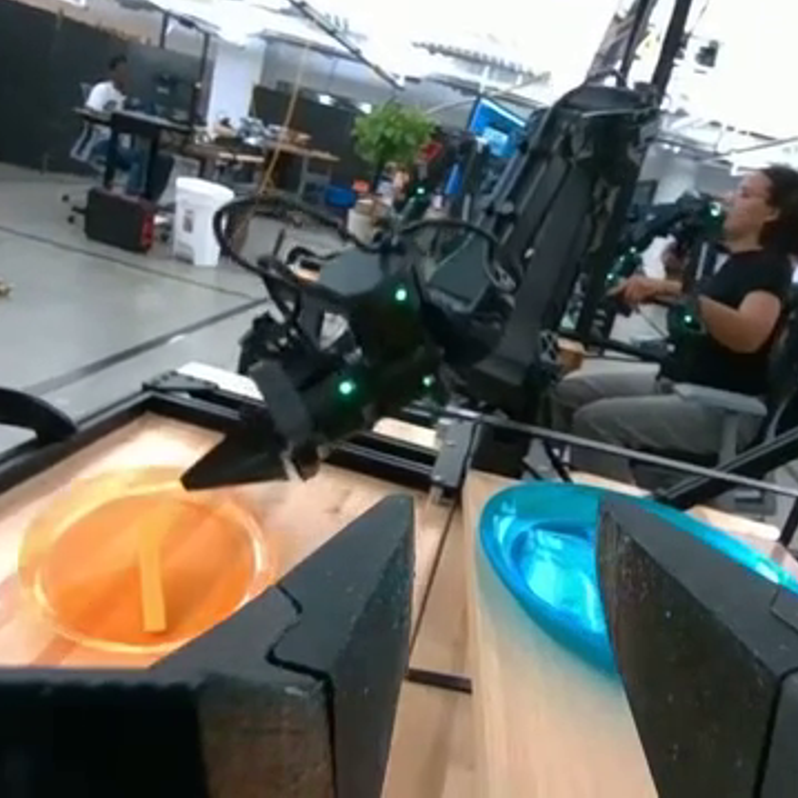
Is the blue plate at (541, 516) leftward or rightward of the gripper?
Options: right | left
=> right
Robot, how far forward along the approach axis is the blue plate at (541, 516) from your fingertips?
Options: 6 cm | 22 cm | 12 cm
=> 22 cm
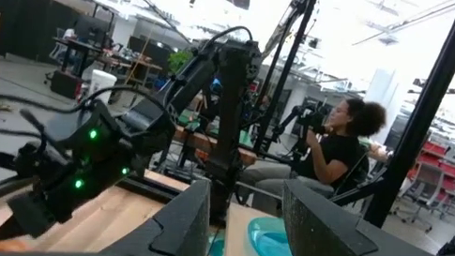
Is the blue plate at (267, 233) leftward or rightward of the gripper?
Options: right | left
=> right
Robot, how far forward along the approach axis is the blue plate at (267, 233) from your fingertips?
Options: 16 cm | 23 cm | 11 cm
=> 23 cm
